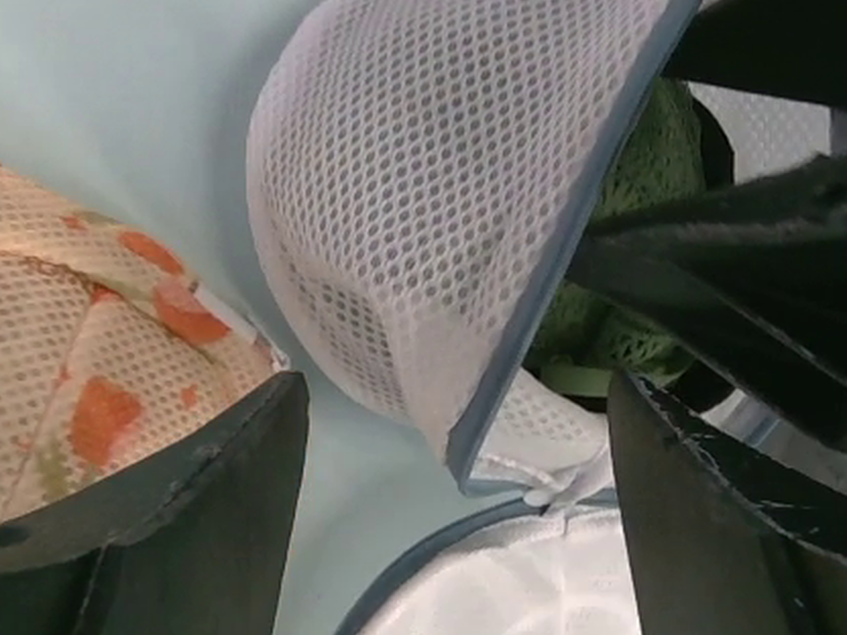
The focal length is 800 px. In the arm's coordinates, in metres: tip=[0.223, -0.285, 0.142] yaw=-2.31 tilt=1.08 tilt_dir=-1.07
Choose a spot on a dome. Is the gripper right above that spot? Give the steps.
Dome: pixel (440, 190)
Going straight down, the gripper lands at: (246, 387)
Error right in the picture ≈ 0.016 m
Error up in the picture ≈ 0.047 m
Picture right, in the arm's axes = (cos(yaw), sin(yaw)) = (cos(-2.31), sin(-2.31)) = (-0.674, -0.739)
Picture up, in the arm's axes = (-sin(yaw), cos(yaw)) = (0.739, -0.674)
Move = error right × picture right + error up × picture up = 0.016 × (-0.674, -0.739) + 0.047 × (0.739, -0.674) = (0.024, -0.044) m
Target = tip + move = (0.223, -0.285) + (0.024, -0.044) = (0.247, -0.329) m
Distance to move = √(0.024² + (-0.044)²) = 0.050 m
Lined up (within 0.02 m)? 0.050 ≥ 0.02, so no
